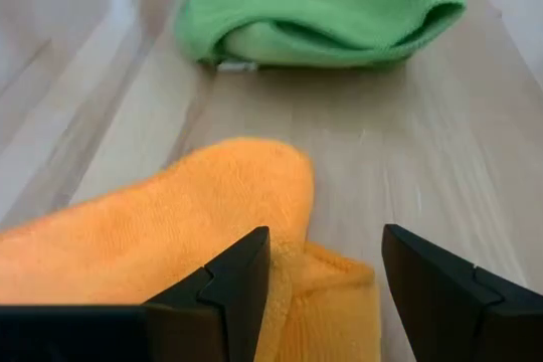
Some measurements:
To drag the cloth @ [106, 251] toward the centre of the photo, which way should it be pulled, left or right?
right
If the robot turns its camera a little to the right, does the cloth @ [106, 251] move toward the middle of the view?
no
